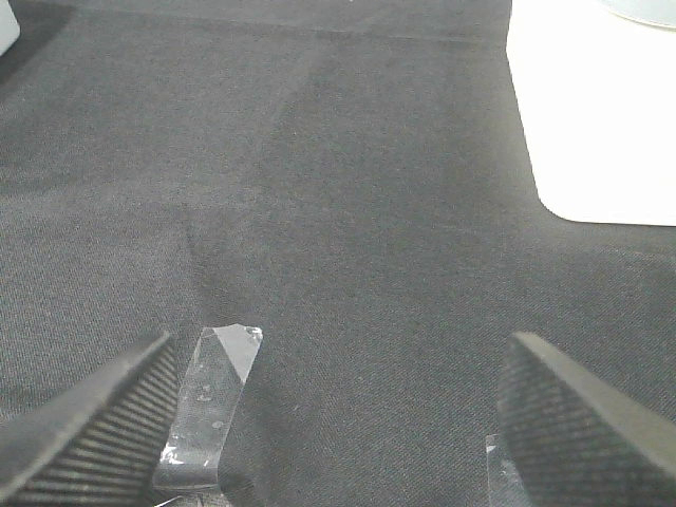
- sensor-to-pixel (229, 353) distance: 357 mm
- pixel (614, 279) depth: 398 mm
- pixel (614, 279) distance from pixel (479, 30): 364 mm
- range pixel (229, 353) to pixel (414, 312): 132 mm
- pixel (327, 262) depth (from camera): 407 mm
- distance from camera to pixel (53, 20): 653 mm
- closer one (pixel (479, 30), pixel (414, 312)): pixel (414, 312)
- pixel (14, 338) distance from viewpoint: 362 mm
